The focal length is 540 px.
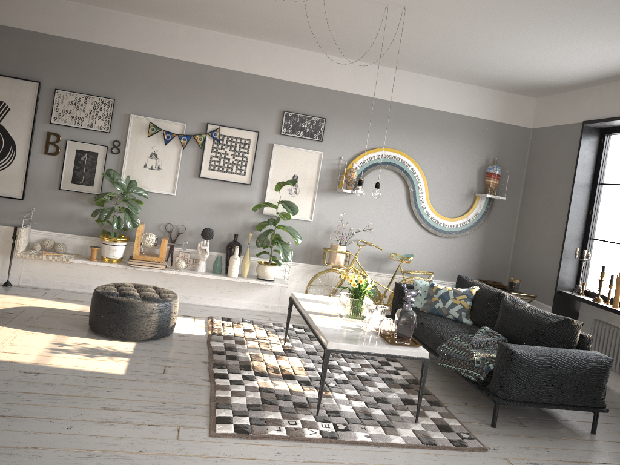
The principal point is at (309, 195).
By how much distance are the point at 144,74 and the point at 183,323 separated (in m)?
2.65

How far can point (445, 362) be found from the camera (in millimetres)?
4304

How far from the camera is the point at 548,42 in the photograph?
4.52 metres

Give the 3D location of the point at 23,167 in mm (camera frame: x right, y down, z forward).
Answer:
(-2954, -294, 5531)

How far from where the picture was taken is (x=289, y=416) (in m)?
3.38

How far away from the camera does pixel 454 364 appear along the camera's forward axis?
166 inches

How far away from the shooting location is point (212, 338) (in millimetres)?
4767

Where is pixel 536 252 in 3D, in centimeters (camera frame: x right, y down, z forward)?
(263, 66, 622)

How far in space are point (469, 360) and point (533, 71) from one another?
3.09 m

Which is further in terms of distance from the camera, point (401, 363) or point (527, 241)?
point (527, 241)

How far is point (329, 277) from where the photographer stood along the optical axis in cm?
625

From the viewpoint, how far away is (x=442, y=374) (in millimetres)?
4806

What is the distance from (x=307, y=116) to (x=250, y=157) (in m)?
0.79

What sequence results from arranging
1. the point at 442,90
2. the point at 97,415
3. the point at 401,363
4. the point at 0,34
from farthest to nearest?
the point at 442,90, the point at 0,34, the point at 401,363, the point at 97,415

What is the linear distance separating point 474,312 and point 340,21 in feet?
9.92

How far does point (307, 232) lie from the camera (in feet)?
20.3

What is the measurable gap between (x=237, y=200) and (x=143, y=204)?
100 centimetres

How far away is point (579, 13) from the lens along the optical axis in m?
3.81

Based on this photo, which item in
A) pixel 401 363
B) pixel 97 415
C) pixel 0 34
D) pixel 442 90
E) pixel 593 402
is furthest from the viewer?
pixel 442 90

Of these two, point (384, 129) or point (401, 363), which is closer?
point (401, 363)

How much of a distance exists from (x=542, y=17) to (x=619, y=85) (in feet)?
6.28

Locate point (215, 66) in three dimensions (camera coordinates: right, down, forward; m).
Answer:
(-1.03, -1.42, 5.88)

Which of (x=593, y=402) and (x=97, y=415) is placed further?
(x=593, y=402)
